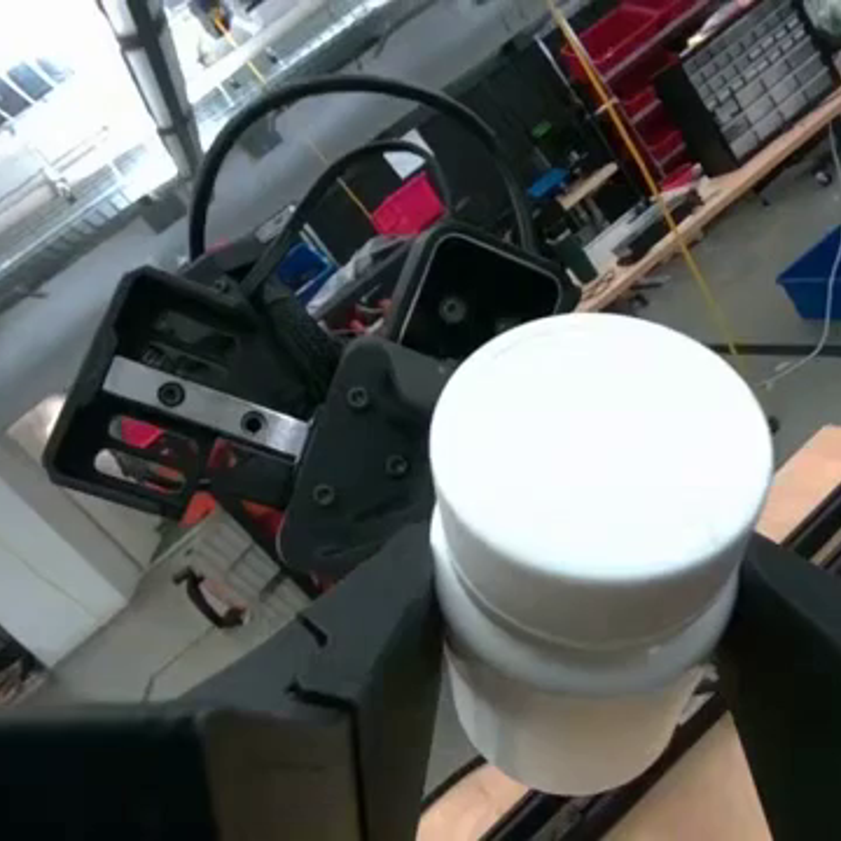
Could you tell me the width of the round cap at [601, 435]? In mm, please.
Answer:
It's about 33 millimetres across.
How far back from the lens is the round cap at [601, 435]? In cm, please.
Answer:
The camera is 7.8 centimetres from the round cap at [601, 435].
